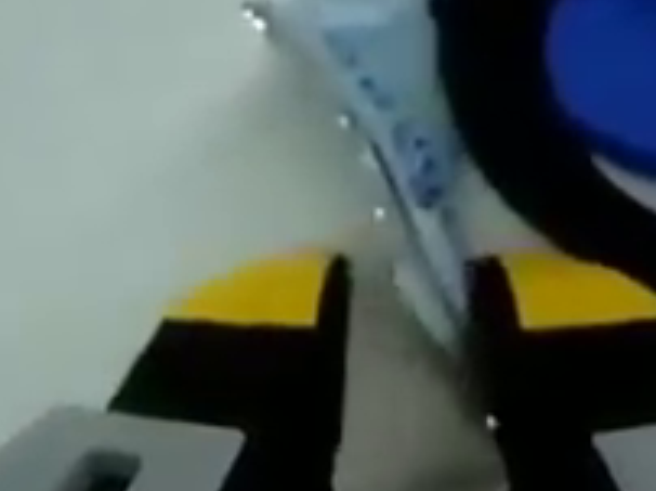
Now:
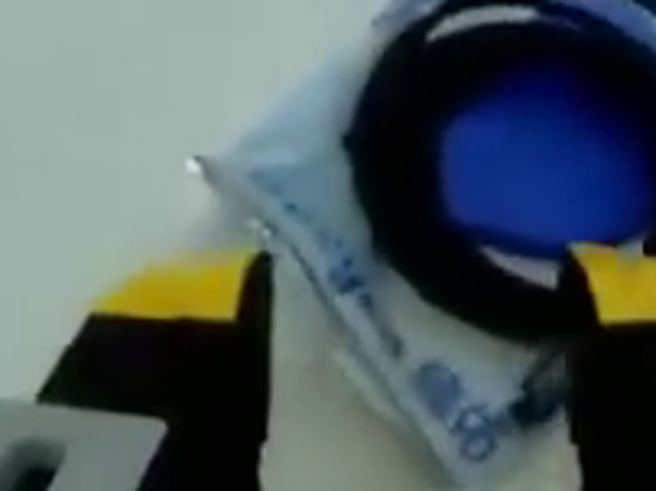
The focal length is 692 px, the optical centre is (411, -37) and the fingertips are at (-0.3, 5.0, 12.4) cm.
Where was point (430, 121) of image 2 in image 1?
out of view
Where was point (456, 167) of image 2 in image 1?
[563, 49]
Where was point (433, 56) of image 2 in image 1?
out of view
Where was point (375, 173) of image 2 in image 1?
[464, 48]
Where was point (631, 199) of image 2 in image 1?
out of view
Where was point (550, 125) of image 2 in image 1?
out of view
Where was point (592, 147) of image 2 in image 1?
out of view
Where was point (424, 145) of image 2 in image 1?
[531, 19]
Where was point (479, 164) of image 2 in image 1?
[589, 47]
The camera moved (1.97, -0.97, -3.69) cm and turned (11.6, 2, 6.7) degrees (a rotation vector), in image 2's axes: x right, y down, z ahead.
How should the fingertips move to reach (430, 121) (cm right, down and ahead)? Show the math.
Same point in image 1: out of view, so can't triangulate
Depth ≈ 18.6 cm
Right of the camera = (x - centre x) * depth / focal length = (430 - 411) * 18.6 / 692 = 0.5 cm
Down from the camera = (y - centre y) * depth / focal length = (121 - (-37)) * 18.6 / 692 = 4.2 cm
From the fingertips = (right, down, depth) - fingertips = (0.5, 4.2, 18.6) - (-0.3, 5.0, 12.4) = (0.8, -0.8, 6.2) cm
Between the fingers? no
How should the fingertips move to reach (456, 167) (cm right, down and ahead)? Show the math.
Same point in image 1: (563, 49)
Lens distortion: small
With the camera's turn undone = (563, 49) rotated by (-11.6, -2, -6.7) degrees = (562, 177)
Disparity in x = 562 - 456 = 106 px
Pixels from centre = 562 - 411 = 151 px
Depth = (focal length * move right - pixels from centre * move ahead) / disparity = (692 * 1.97 - 151 * (-3.69)) / 106 = (1363.24 - (-557.19)) / 106 = 1920.43 / 106 = 18.1 cm
Right of the camera ≈ 1.2 cm
Down from the camera ≈ 5.5 cm
From the fingertips = (right, down, depth) - fingertips = (1.2, 5.5, 18.1) - (-0.3, 5.0, 12.4) = (1.5, 0.5, 5.7) cm
Between the fingers? no
